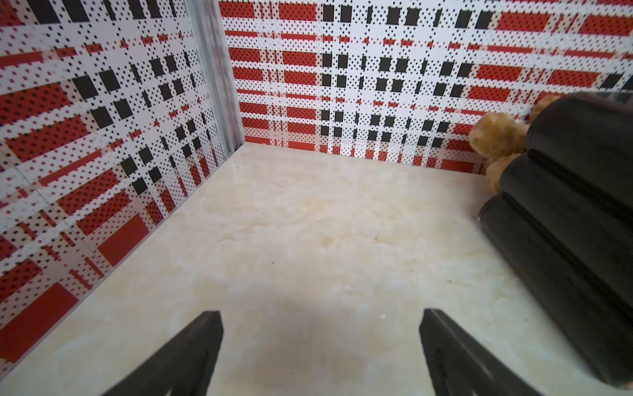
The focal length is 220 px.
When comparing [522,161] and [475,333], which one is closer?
[475,333]

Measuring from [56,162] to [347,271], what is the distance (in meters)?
0.349

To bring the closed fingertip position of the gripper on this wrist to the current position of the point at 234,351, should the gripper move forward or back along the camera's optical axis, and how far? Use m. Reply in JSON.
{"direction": "forward", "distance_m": 0.115}

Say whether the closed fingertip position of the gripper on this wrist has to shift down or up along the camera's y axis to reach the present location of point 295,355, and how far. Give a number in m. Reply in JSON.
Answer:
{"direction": "down", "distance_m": 0.091}

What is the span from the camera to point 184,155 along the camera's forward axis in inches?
16.74

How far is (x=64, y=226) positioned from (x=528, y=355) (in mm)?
513

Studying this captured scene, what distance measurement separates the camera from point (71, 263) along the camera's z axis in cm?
26.8

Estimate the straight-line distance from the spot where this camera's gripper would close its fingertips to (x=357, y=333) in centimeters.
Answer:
15.8

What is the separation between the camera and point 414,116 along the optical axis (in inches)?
18.17

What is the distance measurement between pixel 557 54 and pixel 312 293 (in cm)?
52.4

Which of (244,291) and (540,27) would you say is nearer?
(244,291)

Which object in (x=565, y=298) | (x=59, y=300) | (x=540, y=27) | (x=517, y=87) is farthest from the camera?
(x=517, y=87)

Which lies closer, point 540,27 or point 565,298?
point 565,298

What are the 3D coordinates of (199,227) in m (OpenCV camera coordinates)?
(-0.174, 0.044, 0.327)

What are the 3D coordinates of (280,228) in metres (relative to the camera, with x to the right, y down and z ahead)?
(-0.055, 0.046, 0.330)

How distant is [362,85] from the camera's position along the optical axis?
445 mm

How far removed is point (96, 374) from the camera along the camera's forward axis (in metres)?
0.196

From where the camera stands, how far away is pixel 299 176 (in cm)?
43.0

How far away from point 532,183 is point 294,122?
423 millimetres

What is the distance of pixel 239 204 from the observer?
366mm

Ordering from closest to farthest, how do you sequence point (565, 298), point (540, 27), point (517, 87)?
point (565, 298)
point (540, 27)
point (517, 87)

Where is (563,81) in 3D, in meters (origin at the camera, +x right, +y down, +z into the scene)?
(0.424, -0.185, 0.381)

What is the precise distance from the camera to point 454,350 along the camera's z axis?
7.3 centimetres

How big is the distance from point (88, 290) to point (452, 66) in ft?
2.105

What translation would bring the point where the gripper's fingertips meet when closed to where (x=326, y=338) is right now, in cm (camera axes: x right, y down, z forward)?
(0.9, 8.3, 12.6)

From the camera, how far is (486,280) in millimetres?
272

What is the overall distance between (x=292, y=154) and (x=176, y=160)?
222 millimetres
